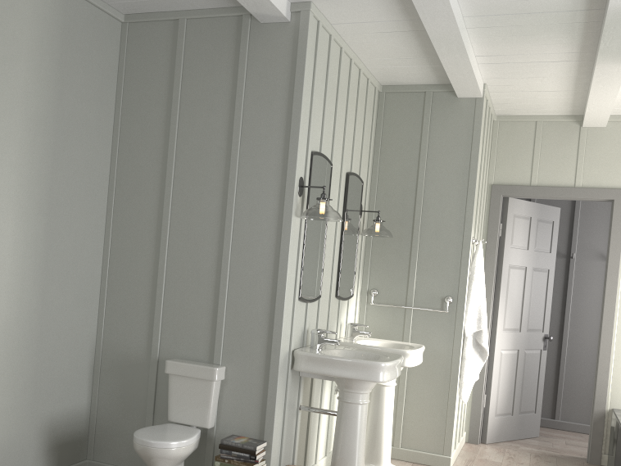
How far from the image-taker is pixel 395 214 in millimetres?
5549

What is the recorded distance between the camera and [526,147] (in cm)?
631

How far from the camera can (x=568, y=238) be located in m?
7.40

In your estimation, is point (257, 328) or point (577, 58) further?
point (577, 58)

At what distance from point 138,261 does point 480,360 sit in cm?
275

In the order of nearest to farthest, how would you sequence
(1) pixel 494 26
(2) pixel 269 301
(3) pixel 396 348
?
(2) pixel 269 301 < (1) pixel 494 26 < (3) pixel 396 348

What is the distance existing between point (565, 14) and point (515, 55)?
0.74m

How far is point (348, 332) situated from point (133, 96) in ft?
6.99

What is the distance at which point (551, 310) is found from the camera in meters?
7.39

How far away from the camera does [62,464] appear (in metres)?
3.97

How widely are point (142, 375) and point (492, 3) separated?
2762 mm

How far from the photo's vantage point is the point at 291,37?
157 inches

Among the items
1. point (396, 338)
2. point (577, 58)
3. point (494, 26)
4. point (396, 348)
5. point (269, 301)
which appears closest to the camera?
point (269, 301)

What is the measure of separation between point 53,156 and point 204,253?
3.20 ft

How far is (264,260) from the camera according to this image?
3948mm

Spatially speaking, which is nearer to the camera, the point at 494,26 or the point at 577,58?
the point at 494,26

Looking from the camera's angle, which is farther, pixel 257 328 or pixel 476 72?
pixel 476 72

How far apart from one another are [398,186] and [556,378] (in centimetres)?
306

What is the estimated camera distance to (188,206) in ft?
13.5

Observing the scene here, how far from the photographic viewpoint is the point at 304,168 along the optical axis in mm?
4074

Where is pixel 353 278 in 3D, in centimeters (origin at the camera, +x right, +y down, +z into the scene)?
(30, 32, 524)

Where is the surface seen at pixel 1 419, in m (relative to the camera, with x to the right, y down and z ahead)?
(-1.55, 0.94, 3.46)

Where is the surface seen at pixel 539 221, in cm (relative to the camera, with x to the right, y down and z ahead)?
(200, -9, 668)
